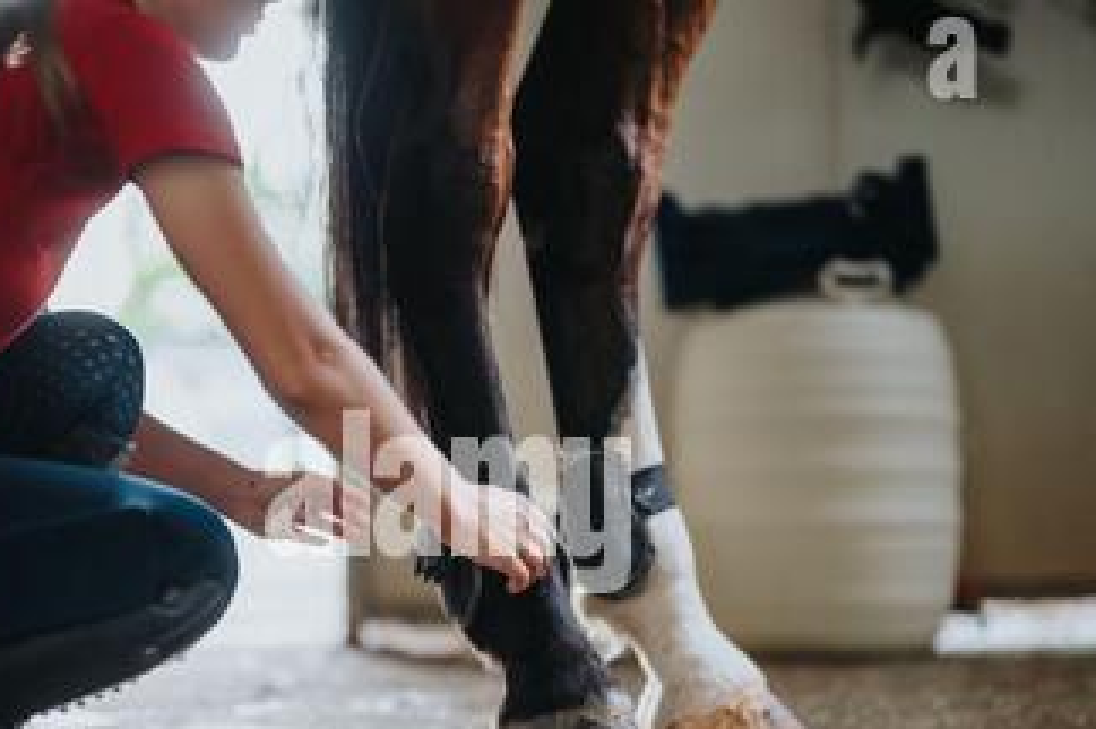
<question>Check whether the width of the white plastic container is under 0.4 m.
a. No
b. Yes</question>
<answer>a</answer>
